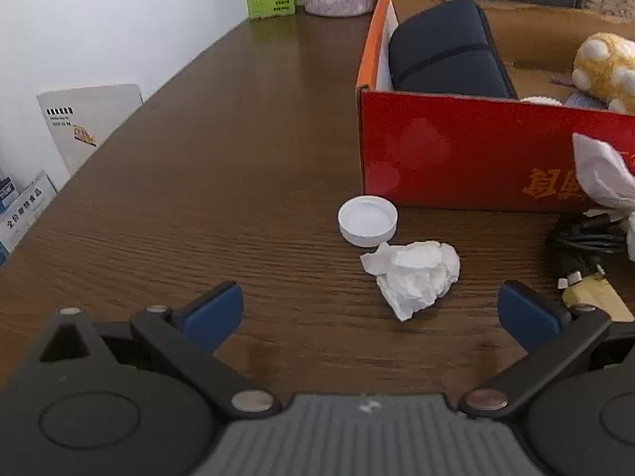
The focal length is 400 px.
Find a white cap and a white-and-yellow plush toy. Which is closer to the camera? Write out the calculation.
White cap: at (367, 220), depth ≈ 20.4 cm
White-and-yellow plush toy: at (614, 67), depth ≈ 27.9 cm
Depths: 20.4 < 27.9
Answer: white cap
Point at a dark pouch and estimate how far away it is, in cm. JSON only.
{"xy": [442, 50], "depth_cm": 23.4}
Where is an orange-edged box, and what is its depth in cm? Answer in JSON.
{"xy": [456, 152], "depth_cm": 19.3}
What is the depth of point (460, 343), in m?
0.16
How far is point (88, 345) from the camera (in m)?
0.07
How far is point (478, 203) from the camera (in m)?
0.21
